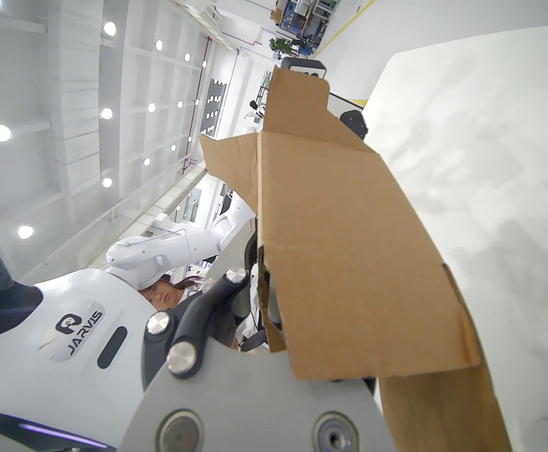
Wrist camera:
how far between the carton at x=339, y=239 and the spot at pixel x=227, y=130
The real-world distance between the carton at x=339, y=239 and the spot at pixel x=227, y=130 is approximately 23.1 feet.
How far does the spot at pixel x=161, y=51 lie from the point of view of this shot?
From the look of it, the spot at pixel x=161, y=51 is 15.0 feet from the camera.
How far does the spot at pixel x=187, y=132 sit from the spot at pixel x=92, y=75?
The distance of the spot at pixel x=92, y=75 from the spot at pixel x=187, y=132 is about 10.6 feet.
